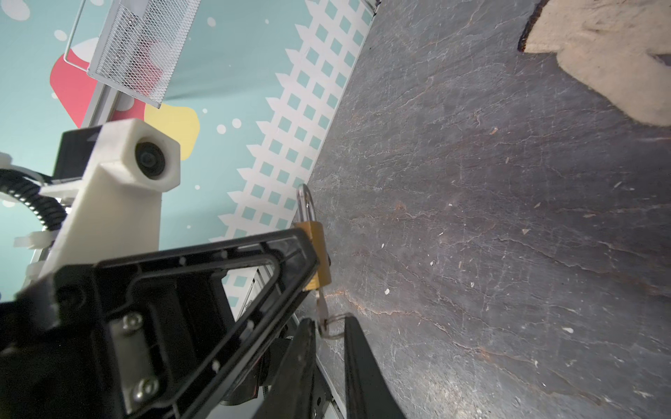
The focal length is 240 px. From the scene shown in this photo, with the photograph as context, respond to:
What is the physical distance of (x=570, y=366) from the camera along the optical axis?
172 mm

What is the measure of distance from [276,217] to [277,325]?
0.59 m

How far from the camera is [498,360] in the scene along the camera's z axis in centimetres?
20.4

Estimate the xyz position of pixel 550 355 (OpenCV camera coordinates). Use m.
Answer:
(0.171, 0.112, 0.181)

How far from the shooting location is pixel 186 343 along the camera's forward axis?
91 millimetres

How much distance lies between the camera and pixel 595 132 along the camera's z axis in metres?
0.20

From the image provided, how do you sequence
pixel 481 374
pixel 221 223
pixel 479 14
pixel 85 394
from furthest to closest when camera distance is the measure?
pixel 221 223, pixel 479 14, pixel 481 374, pixel 85 394

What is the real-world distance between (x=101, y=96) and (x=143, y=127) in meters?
0.46

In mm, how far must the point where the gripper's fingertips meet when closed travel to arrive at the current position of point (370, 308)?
255

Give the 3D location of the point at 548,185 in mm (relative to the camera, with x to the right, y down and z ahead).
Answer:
(199, -13, 214)

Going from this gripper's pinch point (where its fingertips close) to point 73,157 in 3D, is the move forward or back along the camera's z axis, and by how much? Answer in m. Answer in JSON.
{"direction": "forward", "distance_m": 0.024}

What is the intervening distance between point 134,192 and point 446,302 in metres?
0.28

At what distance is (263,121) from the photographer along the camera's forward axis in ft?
1.94

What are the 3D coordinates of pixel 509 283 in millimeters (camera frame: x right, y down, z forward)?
(164, 71, 214)

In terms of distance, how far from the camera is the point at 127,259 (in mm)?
86

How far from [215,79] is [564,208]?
61.5 centimetres

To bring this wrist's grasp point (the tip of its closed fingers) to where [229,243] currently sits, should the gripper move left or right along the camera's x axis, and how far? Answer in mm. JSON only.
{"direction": "left", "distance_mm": 37}

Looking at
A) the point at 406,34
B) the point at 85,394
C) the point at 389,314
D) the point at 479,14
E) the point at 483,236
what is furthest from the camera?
the point at 406,34

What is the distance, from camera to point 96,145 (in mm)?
116

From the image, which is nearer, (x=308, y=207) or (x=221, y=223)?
(x=308, y=207)

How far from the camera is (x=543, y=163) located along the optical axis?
0.726 feet

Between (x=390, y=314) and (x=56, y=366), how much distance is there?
29.2 centimetres

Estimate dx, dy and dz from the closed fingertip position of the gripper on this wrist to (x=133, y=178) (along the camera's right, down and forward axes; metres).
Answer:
(-0.096, -0.061, 0.022)

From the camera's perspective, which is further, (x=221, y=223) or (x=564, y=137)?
(x=221, y=223)

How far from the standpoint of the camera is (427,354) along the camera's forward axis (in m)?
0.25

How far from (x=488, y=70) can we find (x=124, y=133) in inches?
14.57

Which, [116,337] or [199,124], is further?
[199,124]
